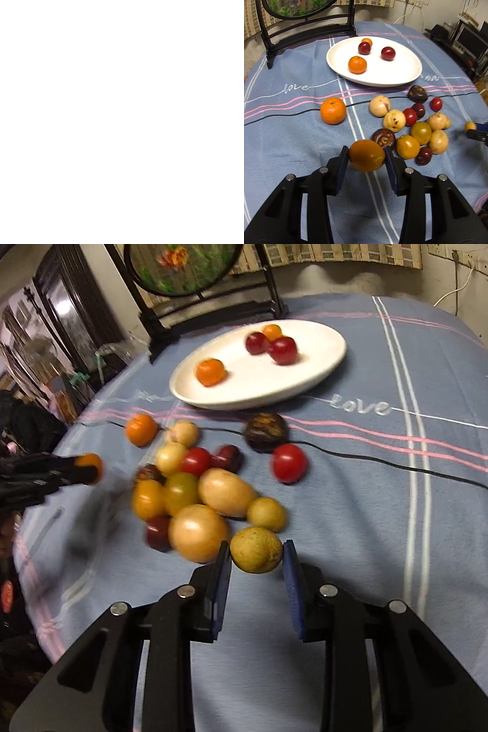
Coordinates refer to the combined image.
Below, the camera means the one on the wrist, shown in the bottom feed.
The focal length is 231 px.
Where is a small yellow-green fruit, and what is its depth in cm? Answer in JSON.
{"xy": [257, 550], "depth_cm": 10.9}
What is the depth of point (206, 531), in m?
0.163
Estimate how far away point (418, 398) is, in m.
0.195
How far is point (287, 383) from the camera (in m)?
0.264
